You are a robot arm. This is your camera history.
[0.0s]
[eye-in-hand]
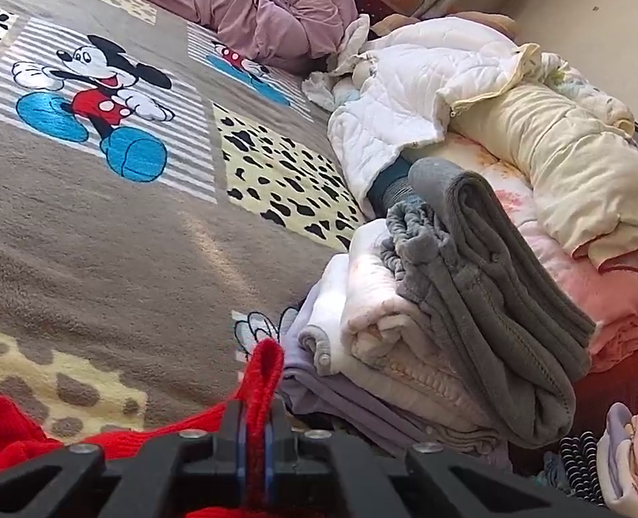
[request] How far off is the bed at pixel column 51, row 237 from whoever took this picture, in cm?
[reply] 36.6
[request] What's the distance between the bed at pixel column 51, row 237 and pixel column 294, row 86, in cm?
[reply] 87.8
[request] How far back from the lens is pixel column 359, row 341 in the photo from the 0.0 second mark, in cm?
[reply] 39.9
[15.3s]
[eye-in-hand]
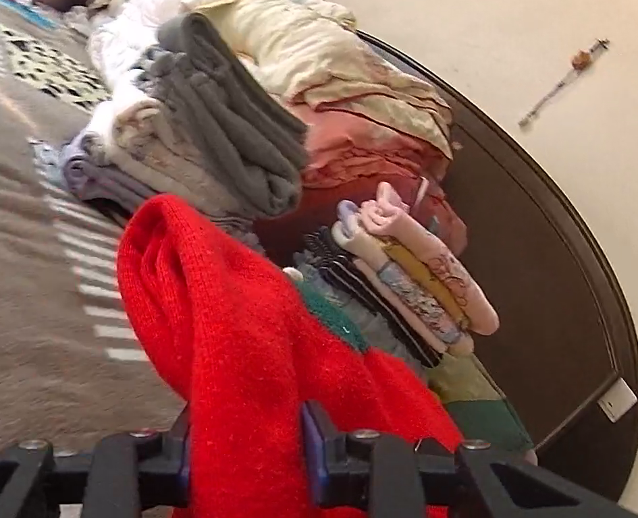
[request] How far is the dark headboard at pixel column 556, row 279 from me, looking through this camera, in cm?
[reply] 109.3
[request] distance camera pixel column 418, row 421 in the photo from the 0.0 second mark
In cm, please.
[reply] 44.9
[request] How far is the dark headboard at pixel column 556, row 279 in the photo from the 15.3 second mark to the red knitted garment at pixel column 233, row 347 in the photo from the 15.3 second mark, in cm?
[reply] 112.8
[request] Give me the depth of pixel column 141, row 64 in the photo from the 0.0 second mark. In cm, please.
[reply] 72.2
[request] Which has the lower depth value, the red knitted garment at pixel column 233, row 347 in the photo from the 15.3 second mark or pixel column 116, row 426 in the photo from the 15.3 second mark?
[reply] red knitted garment at pixel column 233, row 347 in the photo from the 15.3 second mark
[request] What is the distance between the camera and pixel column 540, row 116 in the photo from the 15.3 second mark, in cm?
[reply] 126.5
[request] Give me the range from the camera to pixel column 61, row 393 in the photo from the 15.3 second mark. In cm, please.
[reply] 28.3
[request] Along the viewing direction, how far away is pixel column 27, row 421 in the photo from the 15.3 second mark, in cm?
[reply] 24.4
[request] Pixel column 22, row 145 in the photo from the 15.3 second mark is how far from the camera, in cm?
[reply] 47.9
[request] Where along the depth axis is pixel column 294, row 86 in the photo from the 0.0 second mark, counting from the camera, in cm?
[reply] 113.7
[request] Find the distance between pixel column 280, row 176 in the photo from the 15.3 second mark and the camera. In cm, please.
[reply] 61.9
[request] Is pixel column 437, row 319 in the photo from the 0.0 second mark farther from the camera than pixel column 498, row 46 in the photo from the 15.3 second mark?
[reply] no
